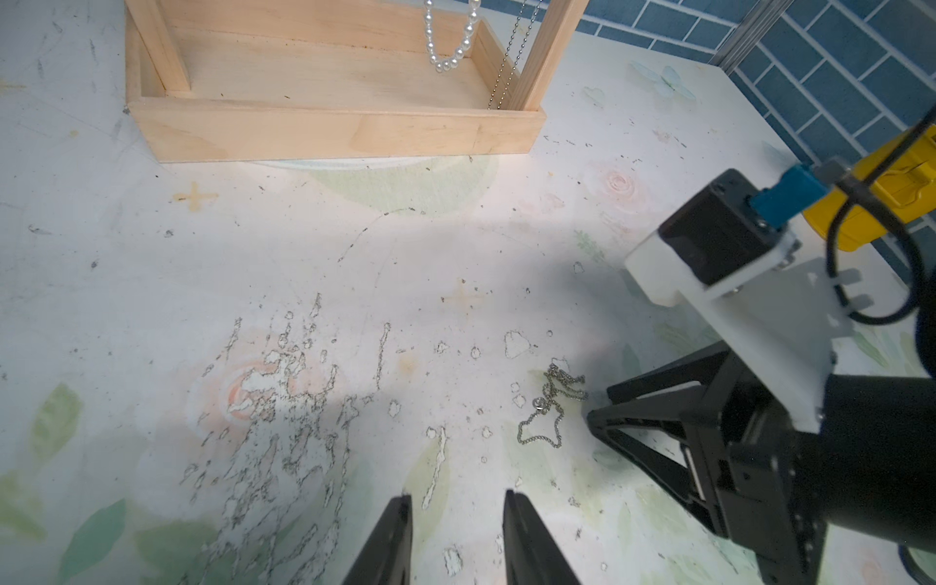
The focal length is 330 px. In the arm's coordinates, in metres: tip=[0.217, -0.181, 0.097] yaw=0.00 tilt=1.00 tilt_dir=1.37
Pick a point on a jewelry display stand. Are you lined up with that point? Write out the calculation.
Jewelry display stand: at (258, 80)
Where the gripper would land if lowered straight down: (405, 502)
Gap right in the picture ≈ -0.141 m
Gap up in the picture ≈ 0.279 m
Picture right, in the arm's axes = (cos(yaw), sin(yaw)) = (cos(0.00), sin(0.00)) = (1.000, 0.000)
Picture up, in the arm's axes = (-sin(yaw), cos(yaw)) = (0.000, 1.000)
Move = gap right × picture right + gap up × picture up = -0.141 × (1.000, 0.000) + 0.279 × (0.000, 1.000) = (-0.141, 0.279) m
Goal = tip + move = (0.217, -0.181) + (-0.141, 0.279) = (0.076, 0.098) m
Length of the move = √((-0.141)² + 0.279²) = 0.313 m
Lined up (within 0.02 m)? 0.313 ≥ 0.02, so no
